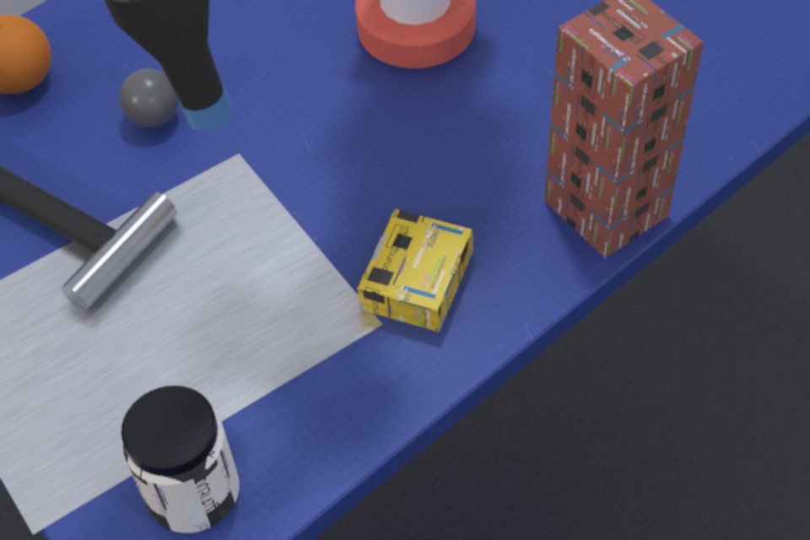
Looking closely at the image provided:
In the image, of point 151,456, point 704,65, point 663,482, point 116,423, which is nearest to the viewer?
point 151,456

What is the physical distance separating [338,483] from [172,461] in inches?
5.62

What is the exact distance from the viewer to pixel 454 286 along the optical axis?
1.003 m

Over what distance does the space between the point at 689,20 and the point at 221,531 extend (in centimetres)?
62.9

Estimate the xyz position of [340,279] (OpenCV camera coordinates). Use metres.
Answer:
(-0.051, 0.008, 1.027)

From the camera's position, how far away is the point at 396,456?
3.080ft

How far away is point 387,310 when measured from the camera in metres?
0.996

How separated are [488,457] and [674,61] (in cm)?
85.7

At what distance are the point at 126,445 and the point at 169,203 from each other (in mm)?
272

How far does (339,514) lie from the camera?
0.932 meters

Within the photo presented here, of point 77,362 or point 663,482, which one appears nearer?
point 77,362

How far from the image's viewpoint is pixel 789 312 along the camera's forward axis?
5.782ft

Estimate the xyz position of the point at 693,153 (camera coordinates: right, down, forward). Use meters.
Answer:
(0.242, -0.097, 1.090)

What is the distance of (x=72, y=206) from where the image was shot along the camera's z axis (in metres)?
1.055

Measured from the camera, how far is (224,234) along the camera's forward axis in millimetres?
1058

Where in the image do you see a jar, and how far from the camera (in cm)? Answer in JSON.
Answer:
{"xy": [180, 458], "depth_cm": 82.7}

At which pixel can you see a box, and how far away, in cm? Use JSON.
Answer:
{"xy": [416, 270], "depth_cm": 99.2}

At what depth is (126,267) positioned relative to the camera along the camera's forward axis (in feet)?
3.383

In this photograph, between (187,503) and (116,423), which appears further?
(116,423)
